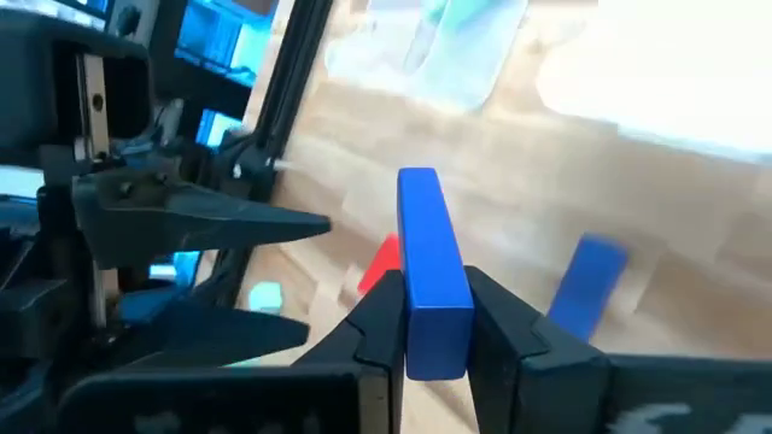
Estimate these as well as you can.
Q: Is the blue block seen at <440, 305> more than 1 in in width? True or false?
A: false
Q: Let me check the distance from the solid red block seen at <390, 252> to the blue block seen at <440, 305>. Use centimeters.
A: 24.7 cm
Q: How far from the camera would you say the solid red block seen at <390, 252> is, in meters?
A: 0.328 m
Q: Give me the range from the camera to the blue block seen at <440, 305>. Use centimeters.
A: 8.2 cm
